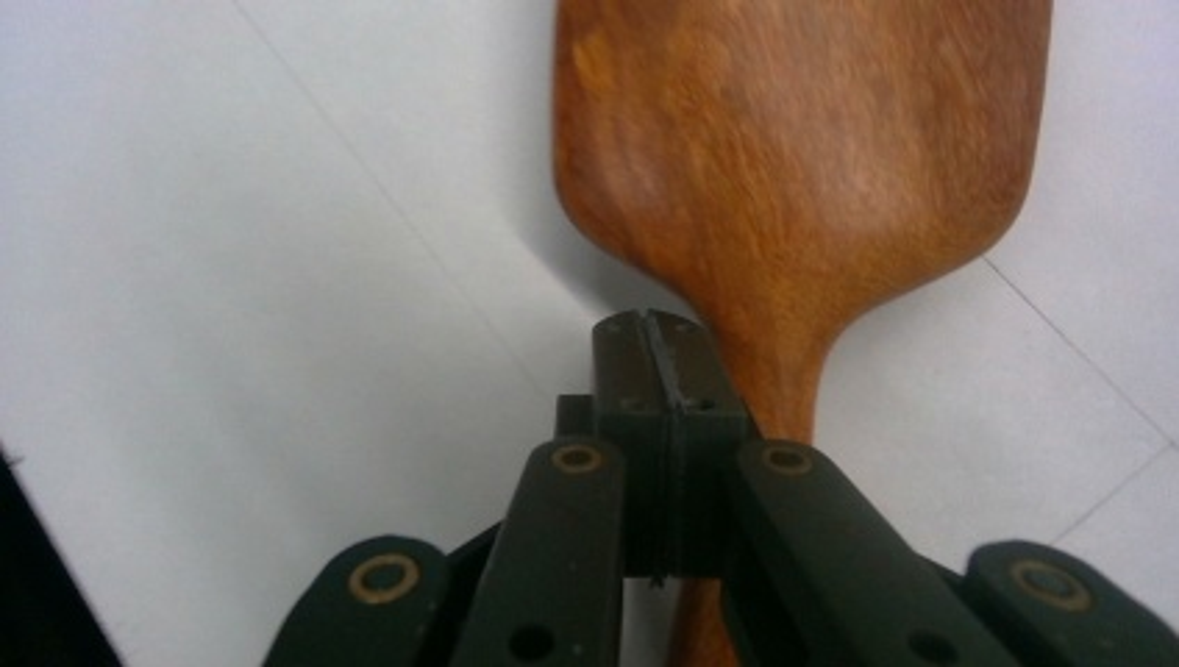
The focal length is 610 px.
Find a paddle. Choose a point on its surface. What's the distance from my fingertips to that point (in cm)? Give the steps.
Where the fingertips would meet: at (636, 368), depth ≈ 11.2 cm
Paddle: at (796, 140), depth ≈ 9.6 cm
Ahead = object depth − fingertip depth = 9.6 − 11.2 = -1.6 cm
Right of the fingertips ≈ 2.4 cm
Down from the fingertips ≈ -3.7 cm
Total distance = √(ahead² + right² + down²) = √((-1.6)² + 2.4² + (-3.7)²) = 4.7 cm
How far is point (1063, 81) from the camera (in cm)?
13.4
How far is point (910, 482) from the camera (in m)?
0.124
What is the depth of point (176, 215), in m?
0.148
